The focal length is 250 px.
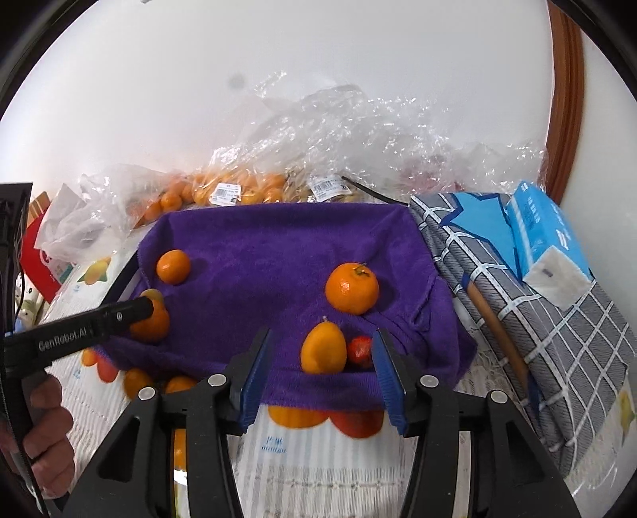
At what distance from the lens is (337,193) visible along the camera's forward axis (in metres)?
0.32

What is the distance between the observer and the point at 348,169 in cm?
32.6

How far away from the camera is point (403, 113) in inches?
11.89

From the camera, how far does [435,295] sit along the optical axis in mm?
179

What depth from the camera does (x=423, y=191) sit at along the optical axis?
0.30 m

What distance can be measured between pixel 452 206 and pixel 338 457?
268mm

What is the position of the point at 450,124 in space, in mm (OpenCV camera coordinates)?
(224, -258, 330)

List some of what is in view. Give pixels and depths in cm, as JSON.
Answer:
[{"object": "small red fruit", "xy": [359, 351], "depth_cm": 16.1}, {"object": "yellow-orange fruit", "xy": [323, 348], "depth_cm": 15.6}, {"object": "orange", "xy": [153, 321], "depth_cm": 16.9}, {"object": "purple towel", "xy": [279, 255], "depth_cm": 26.4}]

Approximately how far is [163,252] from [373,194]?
0.28m

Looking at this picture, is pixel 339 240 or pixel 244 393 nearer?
pixel 244 393

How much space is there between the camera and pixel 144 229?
1.099ft

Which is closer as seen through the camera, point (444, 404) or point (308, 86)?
point (444, 404)

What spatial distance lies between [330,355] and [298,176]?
0.27 meters

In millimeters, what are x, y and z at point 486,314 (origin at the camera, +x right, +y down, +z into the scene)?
(138, 36, 171)

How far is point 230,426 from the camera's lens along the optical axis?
64 millimetres

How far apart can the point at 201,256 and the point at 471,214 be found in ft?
1.06

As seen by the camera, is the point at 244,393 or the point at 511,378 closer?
the point at 244,393

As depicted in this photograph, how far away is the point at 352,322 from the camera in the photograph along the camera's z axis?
7.75 inches
